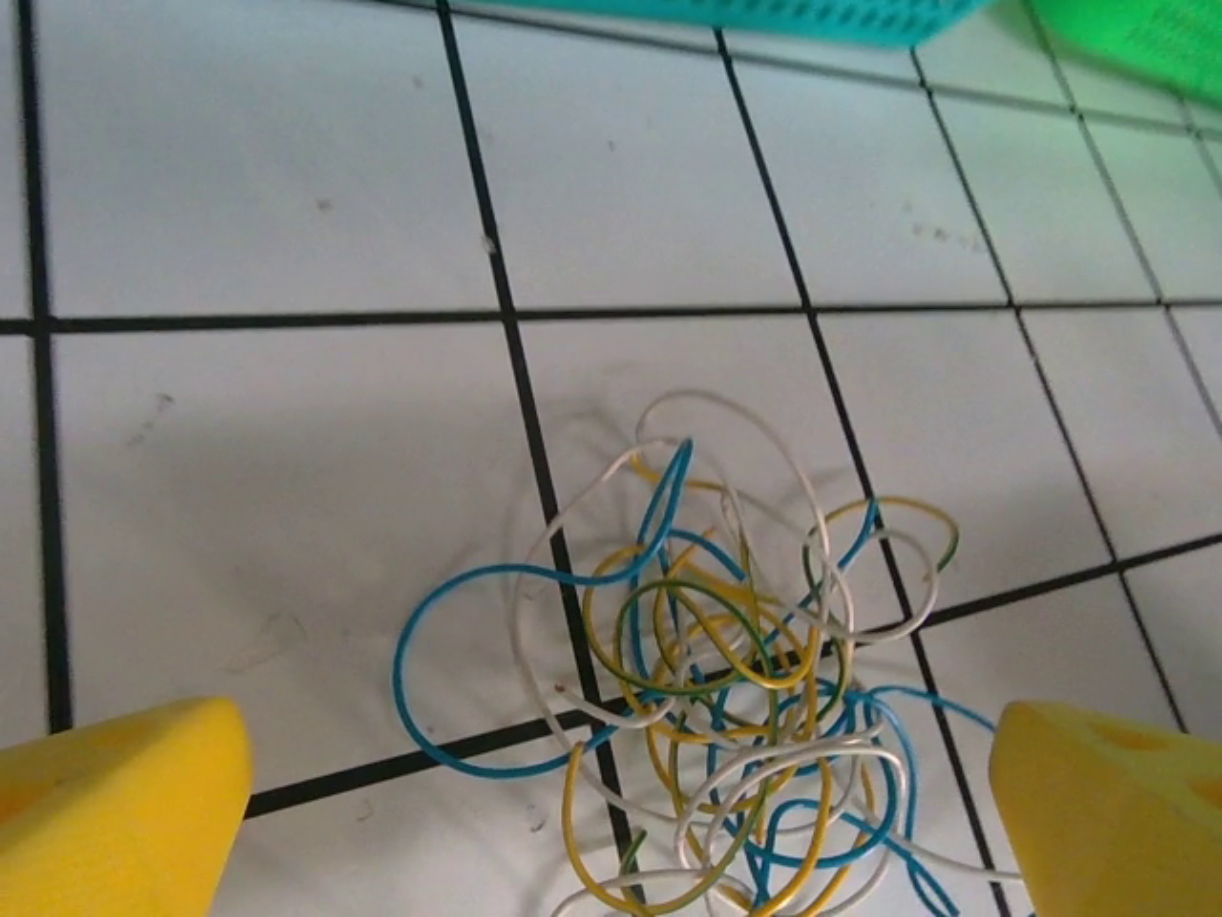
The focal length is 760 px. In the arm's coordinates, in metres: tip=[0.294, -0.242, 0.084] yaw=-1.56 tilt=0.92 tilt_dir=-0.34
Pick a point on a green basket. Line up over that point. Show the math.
Green basket: pixel (1169, 39)
Spot straight below the gripper: (466, 749)
Error right in the image ≈ 0.278 m
Error up in the image ≈ 0.294 m
Image right, in the arm's axes = (cos(yaw), sin(yaw)) = (cos(-1.56), sin(-1.56)) = (0.011, -1.000)
Image up, in the arm's axes = (-sin(yaw), cos(yaw)) = (1.000, 0.011)
Move = error right · image right + error up · image up = 0.278 · (0.011, -1.000) + 0.294 · (1.000, 0.011) = (0.297, -0.275) m
New position = tip + move = (0.294, -0.242) + (0.297, -0.275) = (0.591, -0.517) m
Length of the move = √(0.297² + (-0.275)²) = 0.405 m
Lined up before moving (within 0.02 m)? 0.405 ≥ 0.02, so no
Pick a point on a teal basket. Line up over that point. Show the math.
Teal basket: pixel (905, 27)
Spot straight below the gripper: (466, 749)
Error right in the image ≈ 0.141 m
Error up in the image ≈ 0.254 m
Image right, in the arm's axes = (cos(yaw), sin(yaw)) = (cos(-1.56), sin(-1.56)) = (0.011, -1.000)
Image up, in the arm's axes = (-sin(yaw), cos(yaw)) = (1.000, 0.011)
Move = error right · image right + error up · image up = 0.141 · (0.011, -1.000) + 0.254 · (1.000, 0.011) = (0.256, -0.138) m
New position = tip + move = (0.294, -0.242) + (0.256, -0.138) = (0.550, -0.380) m
Length of the move = √(0.256² + (-0.138)²) = 0.291 m
Lined up before moving (within 0.02 m)? 0.291 ≥ 0.02, so no
